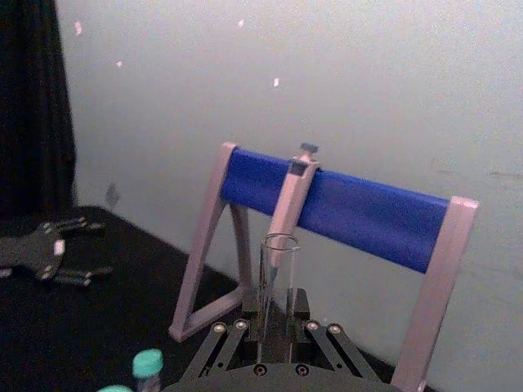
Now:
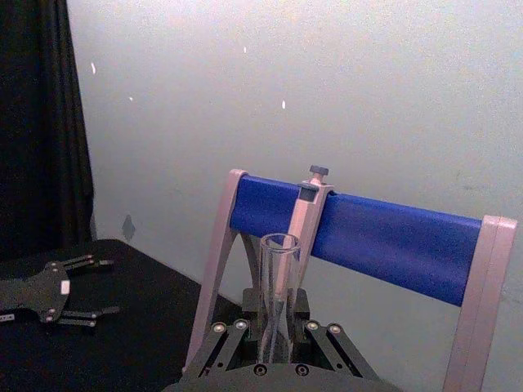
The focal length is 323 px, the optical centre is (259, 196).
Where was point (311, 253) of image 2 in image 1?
[297, 224]
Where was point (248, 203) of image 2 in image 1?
[239, 176]
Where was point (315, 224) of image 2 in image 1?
[302, 198]
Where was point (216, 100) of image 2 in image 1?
[209, 72]
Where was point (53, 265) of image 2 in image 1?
[46, 225]
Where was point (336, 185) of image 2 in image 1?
[323, 161]
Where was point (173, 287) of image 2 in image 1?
[159, 253]
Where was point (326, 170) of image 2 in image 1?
[316, 147]
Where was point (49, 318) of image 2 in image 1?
[45, 276]
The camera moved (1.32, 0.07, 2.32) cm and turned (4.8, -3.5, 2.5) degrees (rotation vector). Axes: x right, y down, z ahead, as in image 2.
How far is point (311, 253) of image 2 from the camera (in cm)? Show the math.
In image 1: (297, 224)
Lens distortion: small
Corrected for the turn = (297, 224) rotated by (-4.8, 3.5, -2.5) degrees = (320, 250)
Parallax in x = 320 − 311 = 9 px, too small to triangulate
Depth ≈ 32.8 cm
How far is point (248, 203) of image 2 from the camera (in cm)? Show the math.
In image 1: (239, 176)
Lens distortion: small
Corrected for the turn = (239, 176) rotated by (-4.8, 3.5, -2.5) degrees = (259, 204)
Parallax in x = 259 − 248 = 11 px
Pixels from centre = 259 − 259 = 0 px
Depth = (focal length × move right − pixels from centre × move ahead) ÷ parallax = (323 × 1.32 − 0 × 2.32) ÷ 11 = (426.36 − 0) ÷ 11 = 426.36 ÷ 11 = 38.8 cm
